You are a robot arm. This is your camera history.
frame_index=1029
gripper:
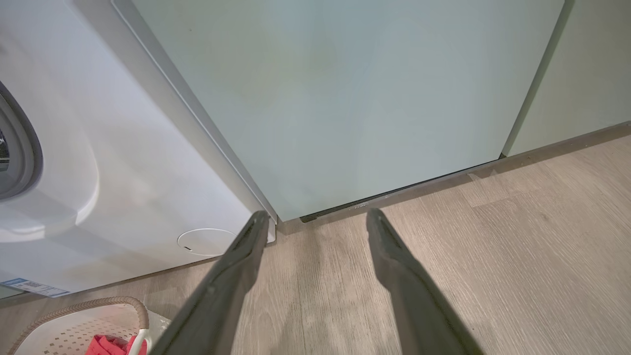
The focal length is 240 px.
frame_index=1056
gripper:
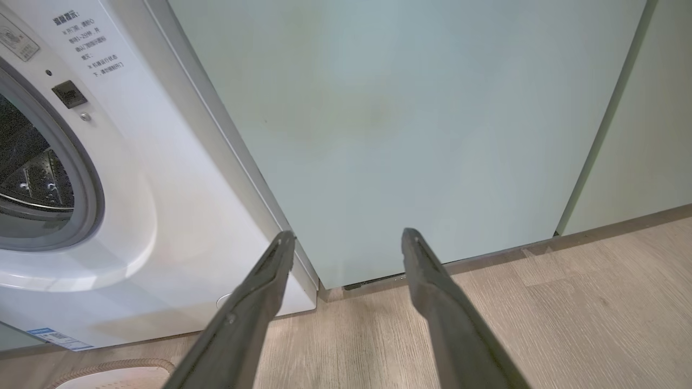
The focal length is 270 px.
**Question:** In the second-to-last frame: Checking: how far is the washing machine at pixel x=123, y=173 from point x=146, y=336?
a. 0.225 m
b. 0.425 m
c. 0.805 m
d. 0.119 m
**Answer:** a

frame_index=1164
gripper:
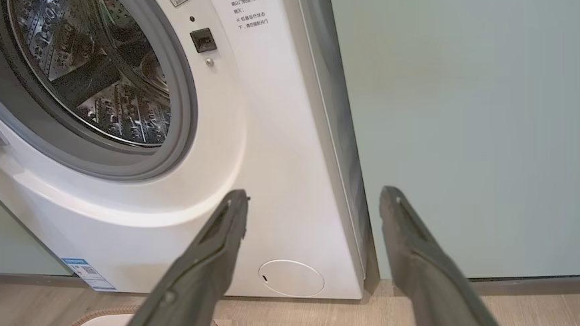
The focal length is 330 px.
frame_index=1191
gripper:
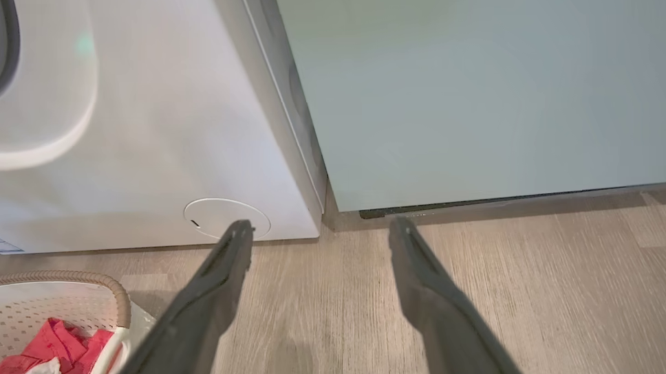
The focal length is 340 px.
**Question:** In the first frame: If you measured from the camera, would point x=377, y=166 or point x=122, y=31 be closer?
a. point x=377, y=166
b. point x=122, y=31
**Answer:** b

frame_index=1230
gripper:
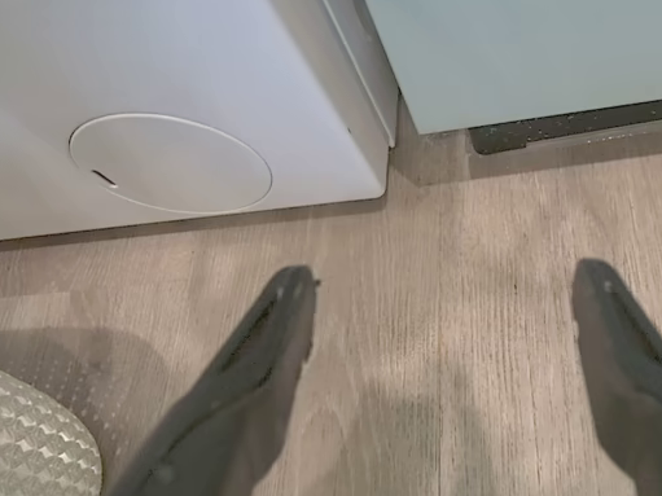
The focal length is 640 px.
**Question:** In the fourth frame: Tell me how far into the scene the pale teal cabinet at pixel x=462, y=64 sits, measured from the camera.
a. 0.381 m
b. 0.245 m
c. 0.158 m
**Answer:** b

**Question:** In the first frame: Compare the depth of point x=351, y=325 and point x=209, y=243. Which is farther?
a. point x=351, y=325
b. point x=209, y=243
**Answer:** b

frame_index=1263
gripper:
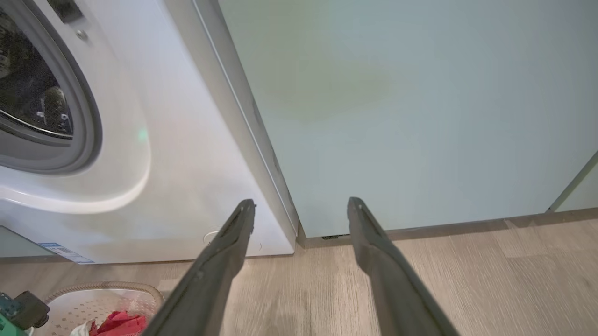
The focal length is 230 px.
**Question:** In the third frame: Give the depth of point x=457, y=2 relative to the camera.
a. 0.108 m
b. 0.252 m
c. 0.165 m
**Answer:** b

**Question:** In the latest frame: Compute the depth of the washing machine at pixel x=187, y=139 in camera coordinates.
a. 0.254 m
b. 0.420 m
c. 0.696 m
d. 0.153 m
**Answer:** a

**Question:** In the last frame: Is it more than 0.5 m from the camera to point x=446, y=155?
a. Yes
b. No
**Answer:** b

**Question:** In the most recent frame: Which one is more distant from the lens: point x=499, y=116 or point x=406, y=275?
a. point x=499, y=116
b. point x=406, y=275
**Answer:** a

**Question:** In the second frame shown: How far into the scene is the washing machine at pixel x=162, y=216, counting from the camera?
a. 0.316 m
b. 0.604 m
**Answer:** a

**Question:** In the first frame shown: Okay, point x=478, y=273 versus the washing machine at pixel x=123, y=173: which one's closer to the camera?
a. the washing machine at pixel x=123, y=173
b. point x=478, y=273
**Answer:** a

